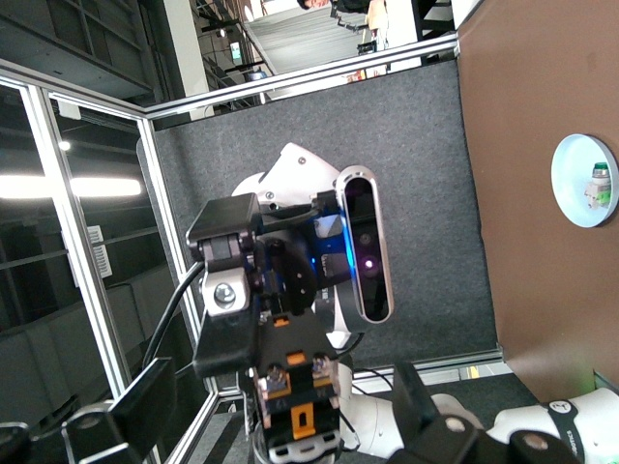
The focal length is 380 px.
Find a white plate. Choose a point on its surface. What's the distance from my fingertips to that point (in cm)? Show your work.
Where the fingertips would meet: at (287, 370), depth ≈ 16.4 cm
White plate: at (578, 152), depth ≈ 72.3 cm
Forward = object depth − fingertip depth = 72.3 − 16.4 = 55.9 cm
Right of the fingertips ≈ 53.2 cm
Down from the fingertips ≈ -21.9 cm
Straight-line distance = √(forward² + right² + down²) = √(55.9² + 53.2² + (-21.9)²) = 80.2 cm
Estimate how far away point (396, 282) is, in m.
1.508
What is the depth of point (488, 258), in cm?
138.3
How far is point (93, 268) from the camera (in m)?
0.982
